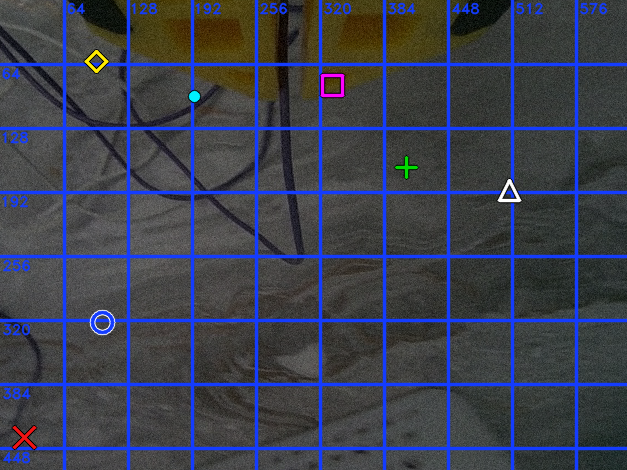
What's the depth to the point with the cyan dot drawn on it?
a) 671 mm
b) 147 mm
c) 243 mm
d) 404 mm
b
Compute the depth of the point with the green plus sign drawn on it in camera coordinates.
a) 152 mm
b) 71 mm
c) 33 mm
a
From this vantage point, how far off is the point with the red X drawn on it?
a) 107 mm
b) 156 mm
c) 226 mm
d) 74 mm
c
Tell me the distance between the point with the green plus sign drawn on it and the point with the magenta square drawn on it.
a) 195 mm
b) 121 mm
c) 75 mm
c
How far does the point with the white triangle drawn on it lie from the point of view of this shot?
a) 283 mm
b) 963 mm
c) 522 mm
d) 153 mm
d
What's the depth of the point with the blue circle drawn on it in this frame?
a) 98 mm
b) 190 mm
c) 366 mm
b
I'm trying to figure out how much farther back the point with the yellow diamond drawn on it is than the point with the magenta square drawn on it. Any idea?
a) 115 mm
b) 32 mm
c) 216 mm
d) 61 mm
d
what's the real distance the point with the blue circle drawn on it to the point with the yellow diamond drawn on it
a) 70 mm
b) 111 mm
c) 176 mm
b
